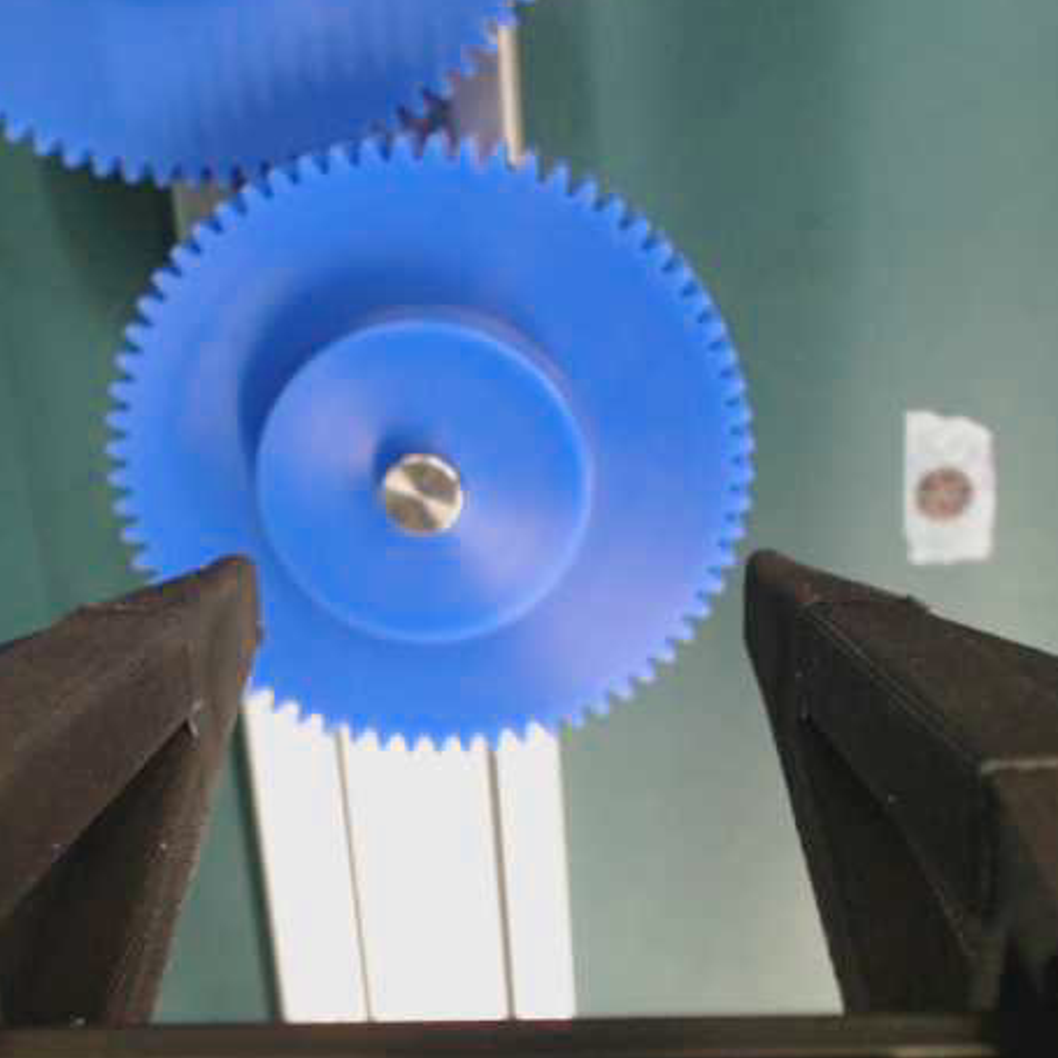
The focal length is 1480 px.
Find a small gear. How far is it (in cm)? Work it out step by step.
Pixel: (429, 382)
Edges: (218, 216), (654, 661)
Size in pixels = sqrt((654 - 218)^2 + (661 - 216)^2) = 623 px
Physical size: about 9.5 cm
Distance from the camera = focal length * physical size / size in pixels = 1480 * 9.5 / 623 = 22.6 cm
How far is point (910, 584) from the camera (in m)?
0.311
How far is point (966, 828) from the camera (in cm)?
10.9
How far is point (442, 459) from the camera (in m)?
0.219
